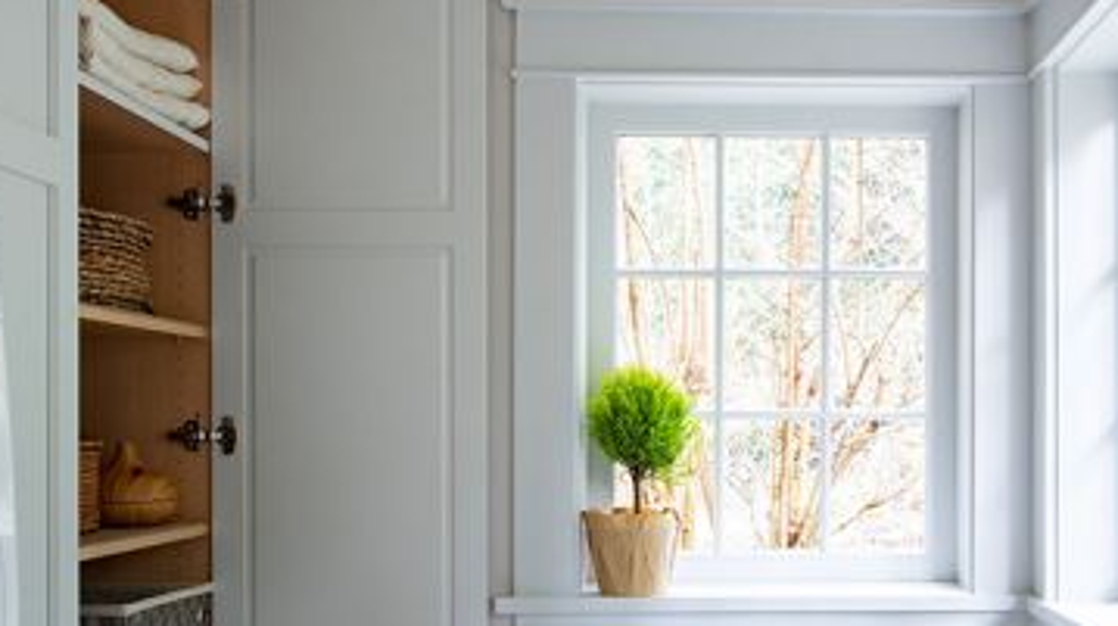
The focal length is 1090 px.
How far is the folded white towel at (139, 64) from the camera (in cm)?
163.3
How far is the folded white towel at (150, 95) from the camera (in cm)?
169.3
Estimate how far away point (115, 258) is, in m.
1.674
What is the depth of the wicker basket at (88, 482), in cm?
167.8
